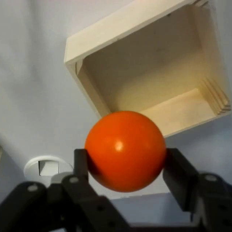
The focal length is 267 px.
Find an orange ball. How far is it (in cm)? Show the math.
Position in the image: (124, 145)
Edges: (96, 122), (154, 180)
Size in pixels = √((154 − 96)² + (180 − 122)²) = 82 px
Actual size ≈ 4.8 cm
Depth = focal length × actual size ÷ size in pixels = 267 × 4.8 ÷ 82 = 15.6 cm
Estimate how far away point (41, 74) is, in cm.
31.6
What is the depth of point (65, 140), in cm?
38.2
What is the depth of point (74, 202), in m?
0.10
